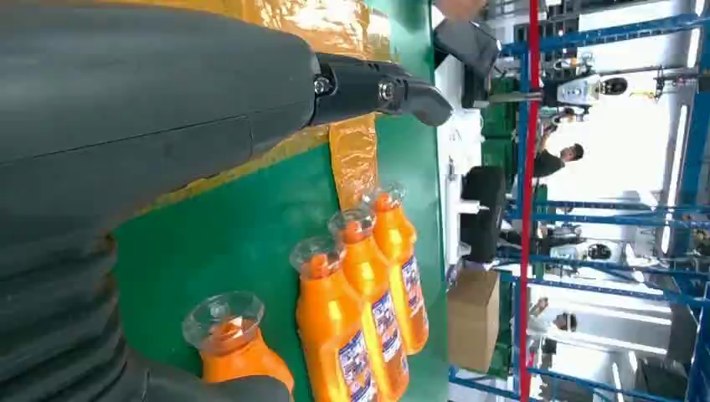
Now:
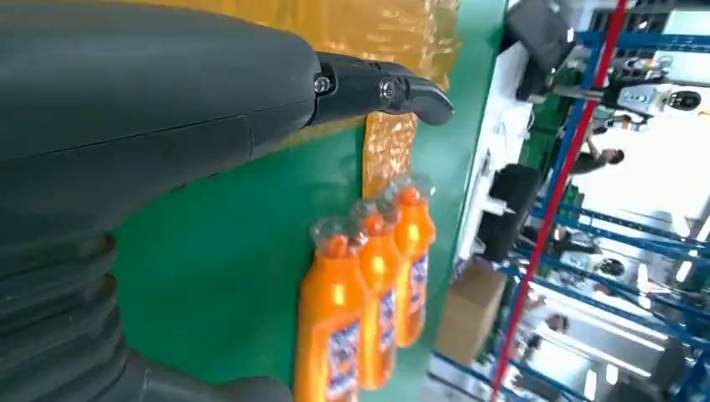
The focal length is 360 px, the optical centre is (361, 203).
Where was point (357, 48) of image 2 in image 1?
hidden
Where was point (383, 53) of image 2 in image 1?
hidden
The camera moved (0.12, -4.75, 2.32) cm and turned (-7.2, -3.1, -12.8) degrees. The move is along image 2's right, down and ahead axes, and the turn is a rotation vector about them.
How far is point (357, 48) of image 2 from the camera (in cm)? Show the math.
Match in image 1: hidden, so can't triangulate
Estimated depth ≈ 36.3 cm
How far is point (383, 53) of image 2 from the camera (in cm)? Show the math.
Match in image 1: hidden, so can't triangulate
Estimated depth ≈ 40.1 cm
